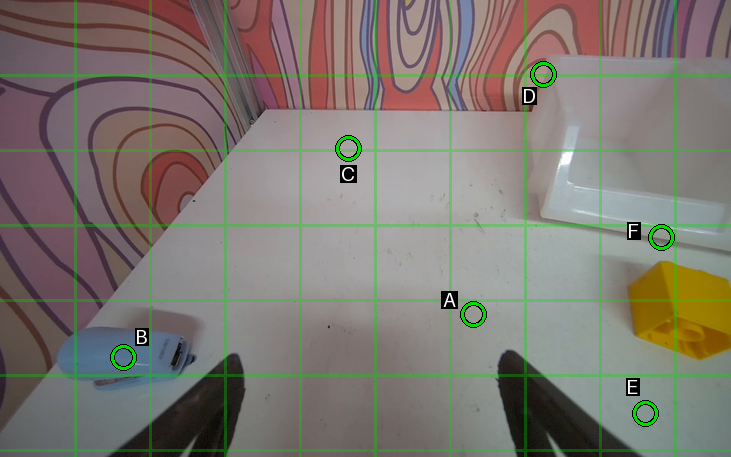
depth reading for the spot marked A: 0.18 m.
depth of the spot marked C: 0.33 m.
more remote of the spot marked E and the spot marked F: The spot marked F.
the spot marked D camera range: 0.36 m.
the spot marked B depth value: 0.15 m.
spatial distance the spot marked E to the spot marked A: 0.10 m.
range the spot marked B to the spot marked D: 0.52 m.
